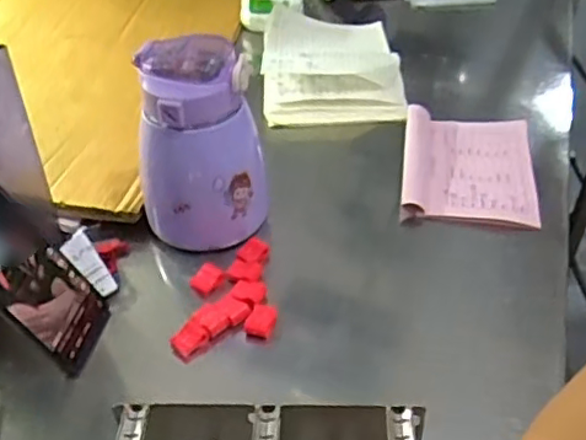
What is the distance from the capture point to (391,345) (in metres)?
1.442

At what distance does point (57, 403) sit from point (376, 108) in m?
0.487

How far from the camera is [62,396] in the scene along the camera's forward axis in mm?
582

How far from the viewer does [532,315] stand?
1.430 m

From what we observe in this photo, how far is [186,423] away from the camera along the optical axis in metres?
0.480

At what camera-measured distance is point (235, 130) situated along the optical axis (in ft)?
2.012

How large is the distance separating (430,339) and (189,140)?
98.3 centimetres

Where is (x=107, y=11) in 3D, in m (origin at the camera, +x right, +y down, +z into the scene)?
(-0.307, -0.345, 1.168)

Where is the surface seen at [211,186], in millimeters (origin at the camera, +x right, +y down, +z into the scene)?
(-71, -30, 616)

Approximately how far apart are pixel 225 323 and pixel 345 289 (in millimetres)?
769

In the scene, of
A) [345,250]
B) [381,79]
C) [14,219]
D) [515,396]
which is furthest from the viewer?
[515,396]

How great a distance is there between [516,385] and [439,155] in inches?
33.19

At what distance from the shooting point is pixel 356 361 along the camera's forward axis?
144.4cm

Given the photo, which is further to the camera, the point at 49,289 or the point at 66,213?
the point at 66,213

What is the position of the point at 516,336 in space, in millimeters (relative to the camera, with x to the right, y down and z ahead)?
(472, 245, 1456)

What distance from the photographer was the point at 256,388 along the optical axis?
4.542ft

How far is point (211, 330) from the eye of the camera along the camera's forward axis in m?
0.581

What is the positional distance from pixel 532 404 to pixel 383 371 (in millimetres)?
317

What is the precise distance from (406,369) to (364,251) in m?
0.357

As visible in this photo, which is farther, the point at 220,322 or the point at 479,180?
the point at 479,180

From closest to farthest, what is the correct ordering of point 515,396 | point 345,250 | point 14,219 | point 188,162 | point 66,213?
point 14,219, point 188,162, point 66,213, point 345,250, point 515,396

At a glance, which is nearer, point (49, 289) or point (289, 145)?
point (49, 289)

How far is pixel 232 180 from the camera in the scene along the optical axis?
2.029 ft
